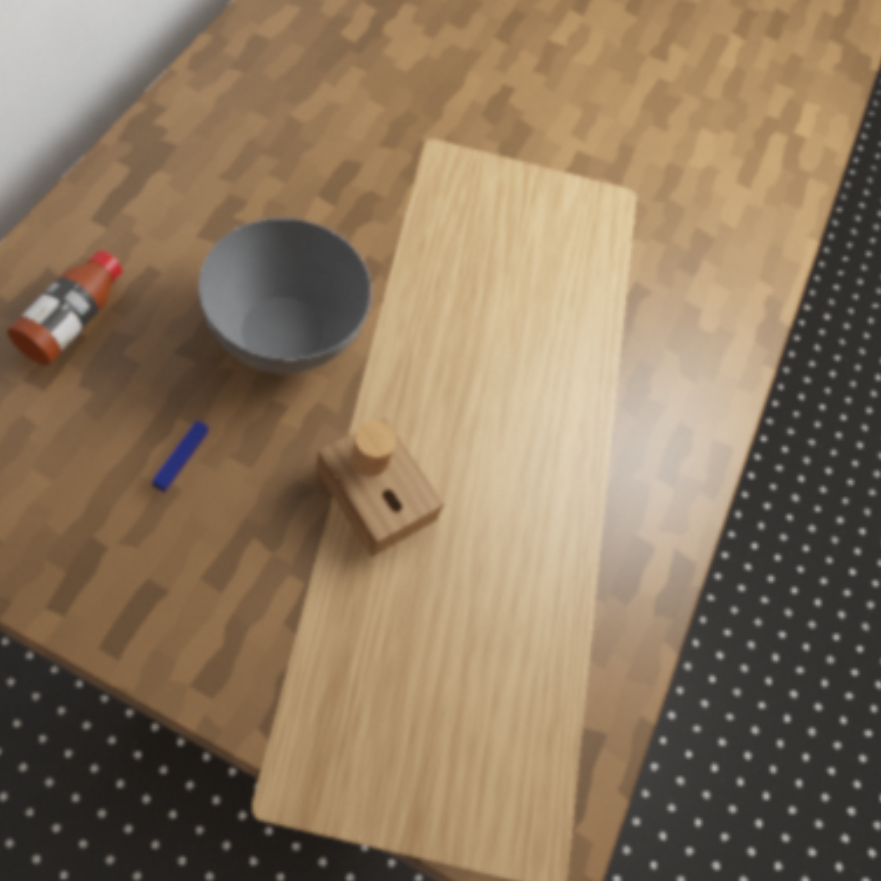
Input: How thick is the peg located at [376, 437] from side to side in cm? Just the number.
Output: 3.4
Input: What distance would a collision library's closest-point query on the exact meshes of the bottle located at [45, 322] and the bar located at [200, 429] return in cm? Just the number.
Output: 13.5
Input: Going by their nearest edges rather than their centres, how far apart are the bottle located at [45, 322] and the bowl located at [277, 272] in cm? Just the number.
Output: 8.8
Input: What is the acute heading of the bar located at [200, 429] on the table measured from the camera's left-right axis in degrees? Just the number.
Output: 64
